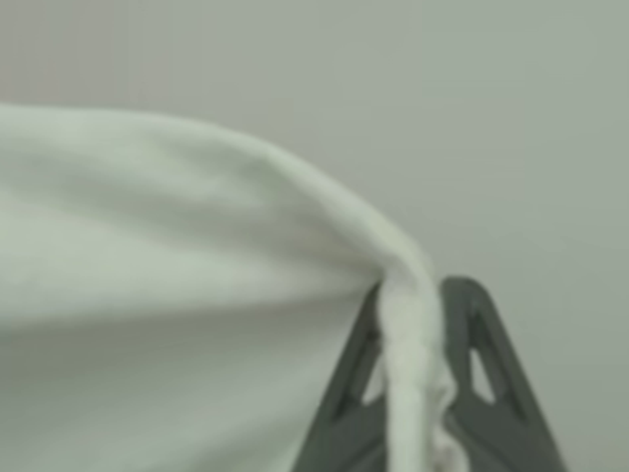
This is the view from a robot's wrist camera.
How far back from the lens is point (602, 185), in meters? -> 0.244 m
What's the camera depth reading for point (618, 435), in meters? -> 0.275 m
I want to know how far point (159, 84) is from the camera. In meters, please. -> 0.240 m
How far into the scene is point (408, 118), counting from the camera, in meters? -> 0.239 m
What's the distance to point (39, 93) from the camera position, in meters? -> 0.243 m
Checking: how far is point (302, 132) from my camera right now, in meters? -> 0.243 m
